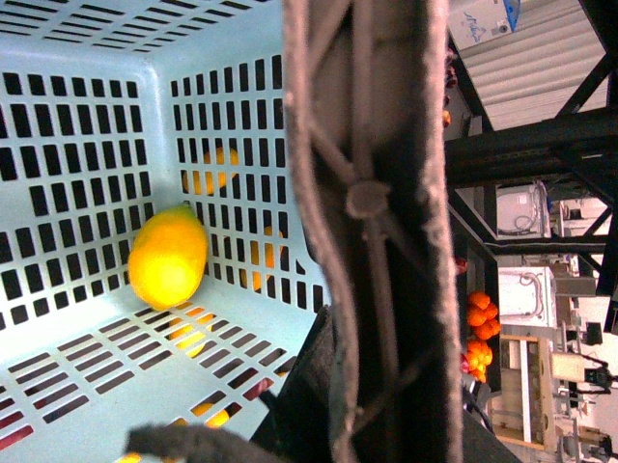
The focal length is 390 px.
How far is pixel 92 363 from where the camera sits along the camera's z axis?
0.267m

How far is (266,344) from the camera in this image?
286mm

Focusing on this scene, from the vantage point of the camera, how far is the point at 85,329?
298 mm

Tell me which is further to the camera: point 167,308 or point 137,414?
point 167,308

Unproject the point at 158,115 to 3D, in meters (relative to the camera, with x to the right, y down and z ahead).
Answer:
(-0.123, -0.100, 0.316)

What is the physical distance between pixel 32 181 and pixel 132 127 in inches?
3.24

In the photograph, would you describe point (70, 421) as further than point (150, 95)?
No

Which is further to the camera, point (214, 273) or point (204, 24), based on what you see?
point (214, 273)

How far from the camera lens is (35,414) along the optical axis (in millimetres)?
223

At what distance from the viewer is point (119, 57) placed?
28.3 centimetres

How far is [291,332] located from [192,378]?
0.077 meters

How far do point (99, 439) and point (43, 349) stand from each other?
0.345 feet

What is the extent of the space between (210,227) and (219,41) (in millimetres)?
142

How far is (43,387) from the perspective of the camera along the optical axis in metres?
0.244

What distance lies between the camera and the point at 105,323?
0.307 m

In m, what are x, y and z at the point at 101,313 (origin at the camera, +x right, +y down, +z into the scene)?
(-0.166, 0.061, 0.307)

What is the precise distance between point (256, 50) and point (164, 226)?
15.0 cm

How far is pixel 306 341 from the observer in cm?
9.3

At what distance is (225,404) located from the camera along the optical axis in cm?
23.7

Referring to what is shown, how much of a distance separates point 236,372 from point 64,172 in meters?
0.185

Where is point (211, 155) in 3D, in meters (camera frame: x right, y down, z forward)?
(-0.075, -0.063, 0.301)
